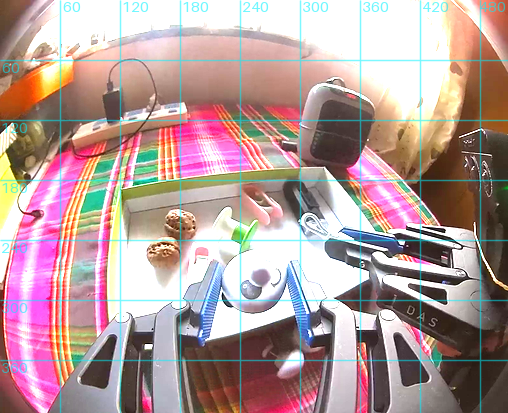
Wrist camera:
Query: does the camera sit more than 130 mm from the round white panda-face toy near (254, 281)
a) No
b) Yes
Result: a) No
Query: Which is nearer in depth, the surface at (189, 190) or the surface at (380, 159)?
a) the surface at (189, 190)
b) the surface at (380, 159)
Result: a) the surface at (189, 190)
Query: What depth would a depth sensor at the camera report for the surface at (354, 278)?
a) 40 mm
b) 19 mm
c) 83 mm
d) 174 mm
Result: d) 174 mm
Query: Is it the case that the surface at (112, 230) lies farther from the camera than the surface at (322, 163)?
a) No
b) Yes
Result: a) No
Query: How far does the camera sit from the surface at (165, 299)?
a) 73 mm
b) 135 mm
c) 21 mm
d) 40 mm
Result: b) 135 mm
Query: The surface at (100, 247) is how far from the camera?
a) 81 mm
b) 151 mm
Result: b) 151 mm
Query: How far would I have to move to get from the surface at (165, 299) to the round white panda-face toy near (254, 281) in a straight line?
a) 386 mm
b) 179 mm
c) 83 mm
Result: c) 83 mm
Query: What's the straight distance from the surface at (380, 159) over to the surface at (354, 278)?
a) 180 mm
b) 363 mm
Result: b) 363 mm
